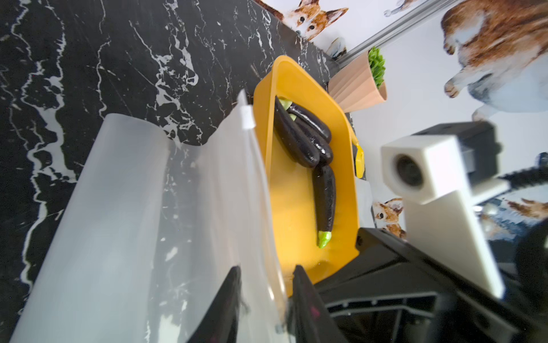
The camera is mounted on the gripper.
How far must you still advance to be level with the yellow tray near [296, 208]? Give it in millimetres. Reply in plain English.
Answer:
Along the gripper's pointing direction, the yellow tray near [296, 208] lies ahead of the fingertips by 223mm.
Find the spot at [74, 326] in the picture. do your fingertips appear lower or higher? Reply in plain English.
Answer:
The fingertips are higher in the picture.
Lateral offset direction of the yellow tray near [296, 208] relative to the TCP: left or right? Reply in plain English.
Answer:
For alignment with the yellow tray near [296, 208], the direction of travel is right.
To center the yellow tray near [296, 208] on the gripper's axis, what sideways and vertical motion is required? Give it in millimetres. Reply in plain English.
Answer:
In the tool frame, pointing the fingers straight at the yellow tray near [296, 208] calls for a shift of 54mm to the right and 137mm down.
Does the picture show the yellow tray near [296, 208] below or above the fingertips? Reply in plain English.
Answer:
In the picture, the yellow tray near [296, 208] is above the fingertips.
